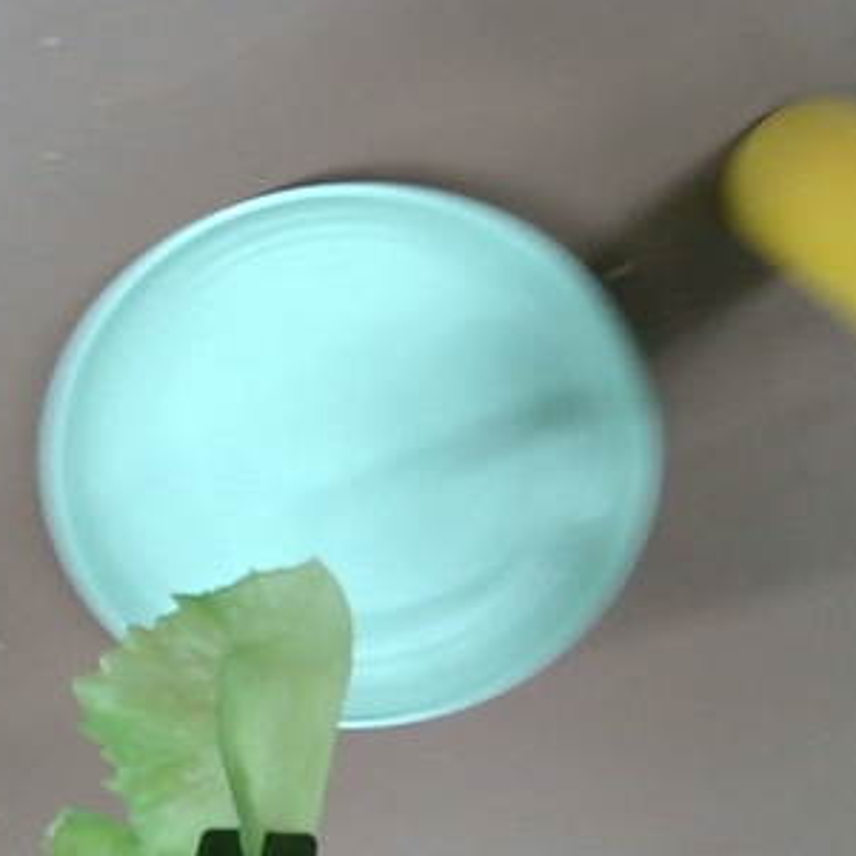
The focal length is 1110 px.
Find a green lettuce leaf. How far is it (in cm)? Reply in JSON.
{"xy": [255, 751], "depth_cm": 16.1}
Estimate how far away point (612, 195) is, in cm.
34.8
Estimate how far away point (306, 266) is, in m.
0.35
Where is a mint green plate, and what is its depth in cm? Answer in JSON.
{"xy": [380, 380], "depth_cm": 36.9}
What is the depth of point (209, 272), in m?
0.35
